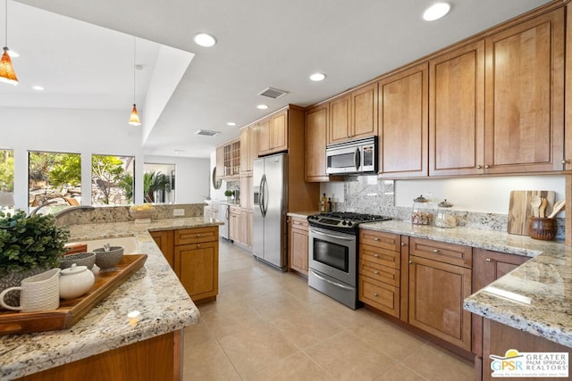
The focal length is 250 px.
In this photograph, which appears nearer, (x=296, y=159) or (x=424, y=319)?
(x=424, y=319)

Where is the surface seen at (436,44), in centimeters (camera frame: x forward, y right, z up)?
(213, 127, 123)

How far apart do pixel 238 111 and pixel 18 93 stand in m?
4.75

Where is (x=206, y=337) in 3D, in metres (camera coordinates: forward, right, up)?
(2.15, -0.67, -1.25)

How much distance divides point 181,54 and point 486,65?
9.16 ft

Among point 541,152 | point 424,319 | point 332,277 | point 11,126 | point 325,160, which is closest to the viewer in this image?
point 541,152

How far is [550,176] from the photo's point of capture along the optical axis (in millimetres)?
1933

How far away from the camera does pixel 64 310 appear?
0.67 metres

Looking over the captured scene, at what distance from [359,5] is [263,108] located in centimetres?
231

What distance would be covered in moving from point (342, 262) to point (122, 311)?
233 centimetres

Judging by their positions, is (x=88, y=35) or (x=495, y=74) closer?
(x=495, y=74)

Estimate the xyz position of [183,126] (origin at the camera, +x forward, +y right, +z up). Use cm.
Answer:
(493, -199, 125)

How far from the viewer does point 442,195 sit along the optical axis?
8.44 ft

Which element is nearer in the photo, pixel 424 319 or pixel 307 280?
pixel 424 319

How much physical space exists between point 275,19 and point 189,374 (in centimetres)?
255

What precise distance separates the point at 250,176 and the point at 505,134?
12.0 ft

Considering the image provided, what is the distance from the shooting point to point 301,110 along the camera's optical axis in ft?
12.6

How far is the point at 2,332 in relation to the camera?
0.61 meters

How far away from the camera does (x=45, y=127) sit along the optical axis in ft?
18.9

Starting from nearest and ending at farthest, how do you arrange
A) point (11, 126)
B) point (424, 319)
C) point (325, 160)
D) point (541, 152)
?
point (541, 152) → point (424, 319) → point (325, 160) → point (11, 126)

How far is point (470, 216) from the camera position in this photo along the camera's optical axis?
7.74 feet

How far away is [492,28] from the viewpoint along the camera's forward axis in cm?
192

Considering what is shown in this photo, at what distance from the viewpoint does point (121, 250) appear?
112cm
